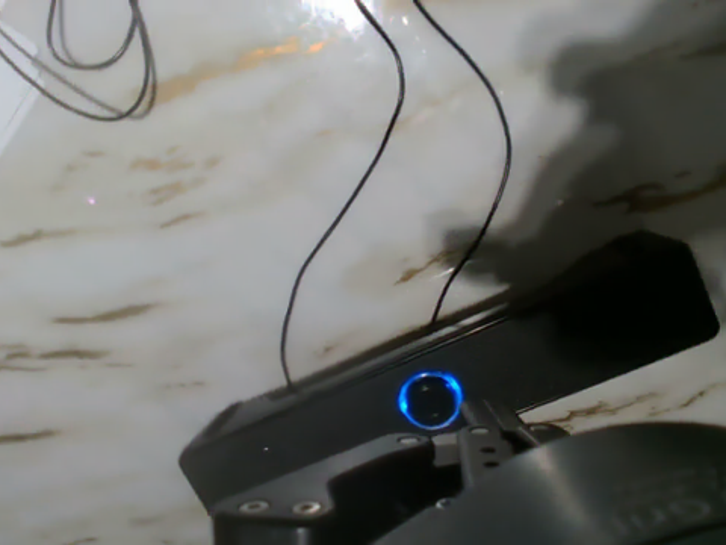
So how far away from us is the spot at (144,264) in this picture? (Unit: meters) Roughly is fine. About 0.44 meters
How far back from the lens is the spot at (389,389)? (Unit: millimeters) About 393 millimeters
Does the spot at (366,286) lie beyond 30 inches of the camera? Nope
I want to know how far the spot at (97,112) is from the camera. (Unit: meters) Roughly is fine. About 0.41 meters
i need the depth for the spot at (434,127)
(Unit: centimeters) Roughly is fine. About 40 centimeters
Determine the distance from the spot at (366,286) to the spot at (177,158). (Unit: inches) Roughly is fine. About 5 inches
